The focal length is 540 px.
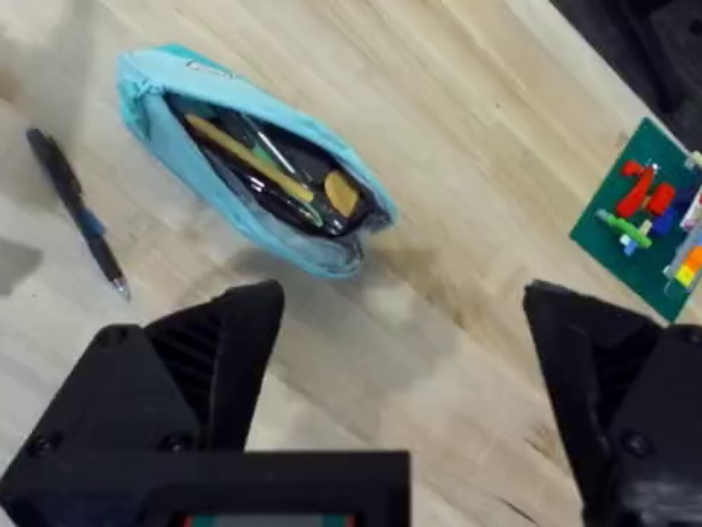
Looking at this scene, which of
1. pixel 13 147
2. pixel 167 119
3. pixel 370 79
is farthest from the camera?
pixel 370 79

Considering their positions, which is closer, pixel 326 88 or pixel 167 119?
pixel 167 119

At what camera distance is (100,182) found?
44.3 cm

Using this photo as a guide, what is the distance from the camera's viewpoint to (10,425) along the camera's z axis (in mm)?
433

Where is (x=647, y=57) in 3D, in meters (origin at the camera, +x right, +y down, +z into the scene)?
(0.863, -0.601, 1.478)

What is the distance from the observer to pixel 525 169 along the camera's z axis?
513mm

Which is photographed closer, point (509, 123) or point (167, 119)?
point (167, 119)

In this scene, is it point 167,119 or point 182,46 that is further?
point 182,46

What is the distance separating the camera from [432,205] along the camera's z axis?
1.624ft

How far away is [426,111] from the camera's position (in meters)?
0.493

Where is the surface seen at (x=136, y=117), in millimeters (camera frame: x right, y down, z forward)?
(-149, -102, 389)

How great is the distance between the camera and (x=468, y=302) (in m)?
0.502

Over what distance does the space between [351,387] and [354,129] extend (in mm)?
231

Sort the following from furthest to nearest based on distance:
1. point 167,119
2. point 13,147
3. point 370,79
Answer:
point 370,79, point 13,147, point 167,119

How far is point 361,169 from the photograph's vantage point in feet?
1.253

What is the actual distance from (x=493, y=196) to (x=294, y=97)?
206 millimetres

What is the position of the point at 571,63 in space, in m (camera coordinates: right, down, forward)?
(0.223, -0.203, 0.521)

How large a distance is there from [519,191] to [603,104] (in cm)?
13.4

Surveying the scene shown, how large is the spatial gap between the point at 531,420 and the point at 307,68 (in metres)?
0.394

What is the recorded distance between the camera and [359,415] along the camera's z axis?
1.586 ft

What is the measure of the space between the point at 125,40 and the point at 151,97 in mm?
126

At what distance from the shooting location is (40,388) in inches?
17.20

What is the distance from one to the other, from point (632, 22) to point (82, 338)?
1572 millimetres
